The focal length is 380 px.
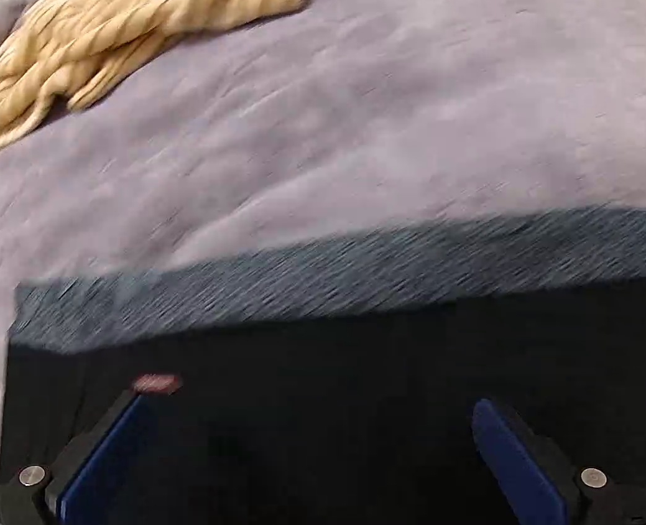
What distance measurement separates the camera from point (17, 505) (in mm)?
48

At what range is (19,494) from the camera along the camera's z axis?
5.1 cm

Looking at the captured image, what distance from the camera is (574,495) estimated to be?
0.206 ft

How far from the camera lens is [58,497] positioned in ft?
0.177
